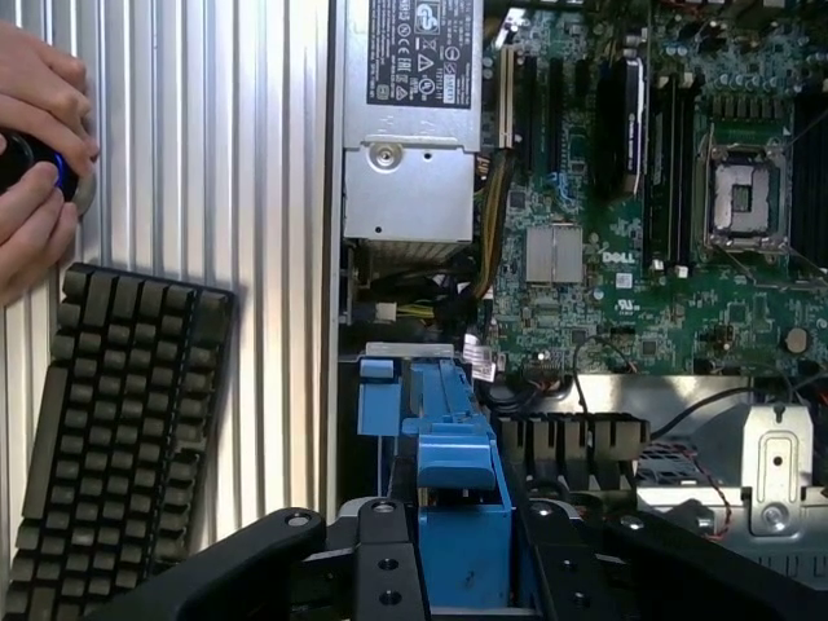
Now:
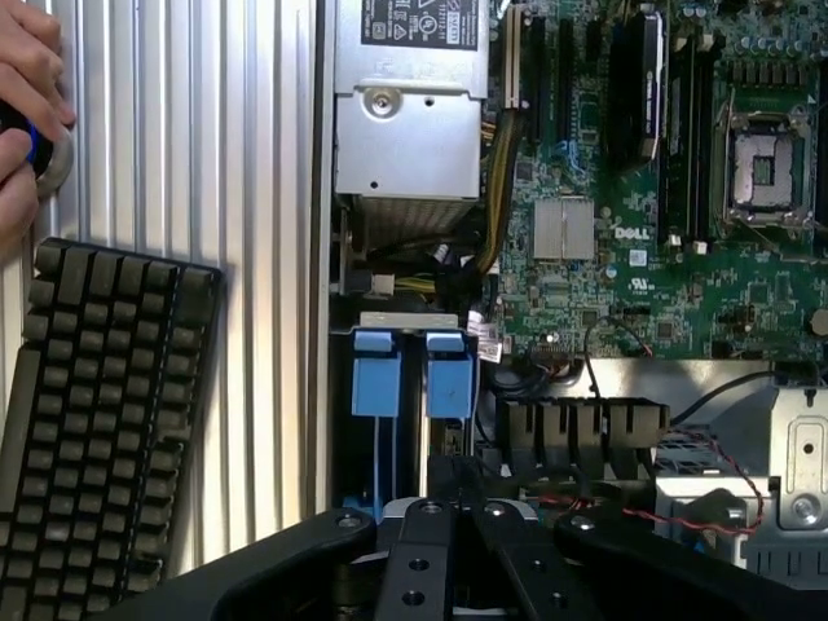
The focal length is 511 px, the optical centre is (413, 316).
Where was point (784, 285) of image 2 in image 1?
[761, 305]
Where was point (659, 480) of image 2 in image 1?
[640, 490]
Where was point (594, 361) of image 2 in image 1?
[583, 377]
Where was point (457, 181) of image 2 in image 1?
[453, 226]
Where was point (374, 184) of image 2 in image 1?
[378, 229]
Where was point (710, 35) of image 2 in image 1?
[691, 73]
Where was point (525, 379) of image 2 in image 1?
[519, 394]
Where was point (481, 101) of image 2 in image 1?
[475, 154]
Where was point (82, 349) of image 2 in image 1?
[105, 368]
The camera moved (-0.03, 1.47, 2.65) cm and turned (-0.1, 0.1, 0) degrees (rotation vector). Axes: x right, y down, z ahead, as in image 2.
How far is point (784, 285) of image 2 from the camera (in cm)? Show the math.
In image 1: (761, 305)
Lens distortion: small
With the camera's turn undone = (761, 305) rotated by (0.1, -0.1, 0) degrees = (760, 304)
Shift in x = 760 - 784 = -24 px
Pixels from centre = 760 - 413 = 347 px
Depth = (focal length · move right - pixels from centre · move ahead) / shift = (511 · (-0.03) - 347 · 2.65) / (-24) = (-15.33 - 919.55) / (-24) = -934.88 / (-24) = 39.0 cm
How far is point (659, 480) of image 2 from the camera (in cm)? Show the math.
In image 1: (640, 490)
Lens distortion: small
With the camera's turn undone = (640, 490) rotated by (0.1, -0.1, 0) degrees = (639, 489)
Shift in x = 639 - 659 = -20 px
Pixels from centre = 639 - 413 = 226 px
Depth = (focal length · move right - pixels from centre · move ahead) / shift = (511 · (-0.03) - 226 · 2.65) / (-20) = (-15.33 - 598.9) / (-20) = -614.23 / (-20) = 30.7 cm
